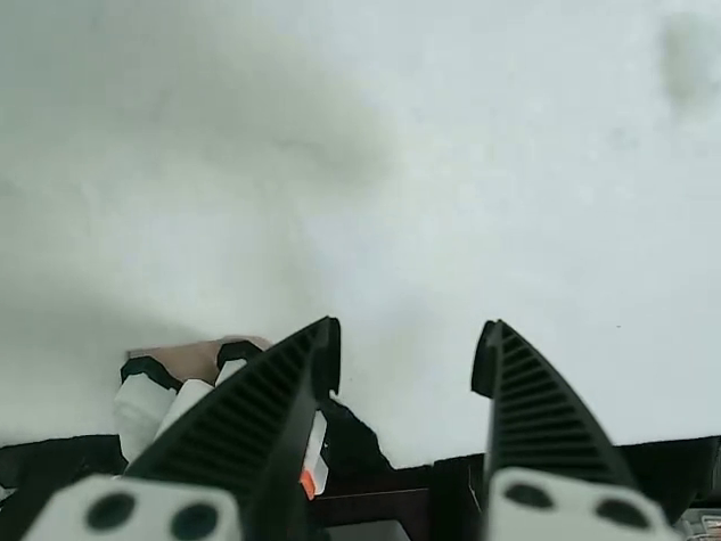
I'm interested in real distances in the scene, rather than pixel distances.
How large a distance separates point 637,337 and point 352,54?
14.5cm

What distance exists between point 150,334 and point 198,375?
0.031 meters

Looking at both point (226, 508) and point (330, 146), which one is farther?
point (330, 146)

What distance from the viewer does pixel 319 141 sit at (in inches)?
6.76

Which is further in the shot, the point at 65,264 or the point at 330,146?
the point at 65,264

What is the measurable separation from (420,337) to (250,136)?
0.341 ft

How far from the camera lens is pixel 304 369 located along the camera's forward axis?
0.113 meters

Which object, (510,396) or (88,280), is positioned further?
(88,280)

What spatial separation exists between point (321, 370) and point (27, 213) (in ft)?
0.522

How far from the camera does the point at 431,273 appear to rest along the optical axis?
19.5 centimetres

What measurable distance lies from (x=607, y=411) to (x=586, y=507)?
0.166 metres

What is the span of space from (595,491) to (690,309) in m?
0.139

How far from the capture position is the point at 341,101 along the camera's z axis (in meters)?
0.163

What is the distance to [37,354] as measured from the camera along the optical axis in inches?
10.26

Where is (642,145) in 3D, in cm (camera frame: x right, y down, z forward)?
(8.4, -3.8, 15.6)

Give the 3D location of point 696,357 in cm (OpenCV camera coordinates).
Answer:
(12.6, 3.2, 19.6)

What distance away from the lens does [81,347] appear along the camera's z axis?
25.2 centimetres

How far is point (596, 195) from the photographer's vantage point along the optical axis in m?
0.167

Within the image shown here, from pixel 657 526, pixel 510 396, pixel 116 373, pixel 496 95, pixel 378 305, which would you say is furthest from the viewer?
pixel 116 373

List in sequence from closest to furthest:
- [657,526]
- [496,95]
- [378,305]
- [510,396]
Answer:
[657,526]
[510,396]
[496,95]
[378,305]

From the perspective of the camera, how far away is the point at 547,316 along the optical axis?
0.646ft

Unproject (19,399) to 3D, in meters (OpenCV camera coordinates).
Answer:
(-0.189, 0.071, 0.286)

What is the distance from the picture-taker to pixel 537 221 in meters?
0.176
